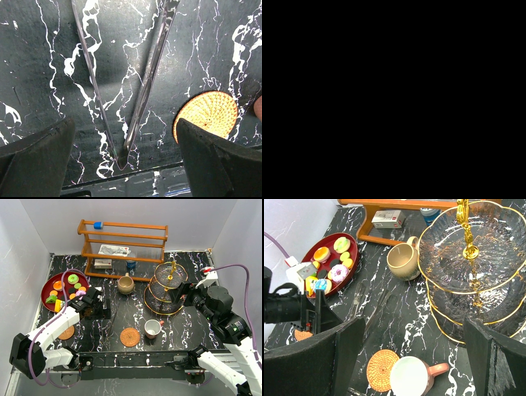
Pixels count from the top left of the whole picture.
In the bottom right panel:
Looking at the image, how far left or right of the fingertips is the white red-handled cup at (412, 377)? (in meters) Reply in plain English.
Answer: Centering the tool tip on the white red-handled cup at (412, 377) calls for a sideways translation of 0.012m to the left.
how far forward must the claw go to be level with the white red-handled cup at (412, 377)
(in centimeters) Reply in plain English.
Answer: The axial distance from the jaws to the white red-handled cup at (412, 377) is 2.5cm.
